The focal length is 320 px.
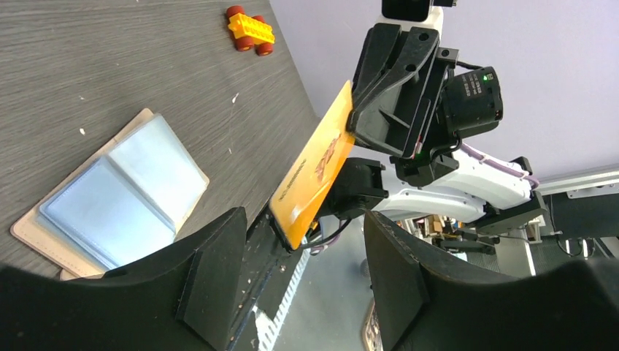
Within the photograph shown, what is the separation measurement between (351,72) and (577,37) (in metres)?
0.418

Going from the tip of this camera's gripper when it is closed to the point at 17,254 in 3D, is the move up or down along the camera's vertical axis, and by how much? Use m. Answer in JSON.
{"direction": "down", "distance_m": 0.031}

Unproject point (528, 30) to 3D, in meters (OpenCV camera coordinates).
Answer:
(0.408, -0.272, 0.582)

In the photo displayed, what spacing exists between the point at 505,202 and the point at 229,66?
46.3cm

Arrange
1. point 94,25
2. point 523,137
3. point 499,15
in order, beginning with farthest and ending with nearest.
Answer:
point 523,137 > point 499,15 > point 94,25

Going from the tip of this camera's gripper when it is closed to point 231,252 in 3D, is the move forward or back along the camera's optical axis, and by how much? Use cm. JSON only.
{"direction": "back", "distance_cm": 2.9}

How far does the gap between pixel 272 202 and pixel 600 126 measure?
785 mm

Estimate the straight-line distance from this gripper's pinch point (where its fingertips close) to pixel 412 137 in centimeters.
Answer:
14.0

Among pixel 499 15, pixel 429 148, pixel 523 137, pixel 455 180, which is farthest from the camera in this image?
pixel 523 137

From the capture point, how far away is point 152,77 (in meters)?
0.331

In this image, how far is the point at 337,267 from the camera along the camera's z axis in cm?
65.2

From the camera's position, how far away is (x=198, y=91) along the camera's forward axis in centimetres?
39.3

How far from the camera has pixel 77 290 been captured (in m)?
0.043

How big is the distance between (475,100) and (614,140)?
1.870 feet

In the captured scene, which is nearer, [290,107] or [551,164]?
[290,107]

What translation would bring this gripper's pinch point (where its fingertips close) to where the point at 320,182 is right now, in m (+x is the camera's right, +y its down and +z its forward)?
(0.009, -0.015, 0.026)

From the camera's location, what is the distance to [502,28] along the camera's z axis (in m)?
0.591

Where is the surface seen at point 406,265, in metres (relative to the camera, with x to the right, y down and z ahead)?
(0.026, 0.024, 0.086)

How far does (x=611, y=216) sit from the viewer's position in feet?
2.666

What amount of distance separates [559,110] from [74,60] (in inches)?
31.54

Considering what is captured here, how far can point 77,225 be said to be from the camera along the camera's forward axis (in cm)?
22.7

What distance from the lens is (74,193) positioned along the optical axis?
0.228m

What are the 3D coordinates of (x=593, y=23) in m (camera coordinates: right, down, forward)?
(0.502, -0.271, 0.554)

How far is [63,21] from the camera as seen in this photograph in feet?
0.852

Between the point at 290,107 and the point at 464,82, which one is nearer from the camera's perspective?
the point at 464,82

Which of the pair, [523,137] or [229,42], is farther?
[523,137]

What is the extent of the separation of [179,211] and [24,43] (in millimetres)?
176
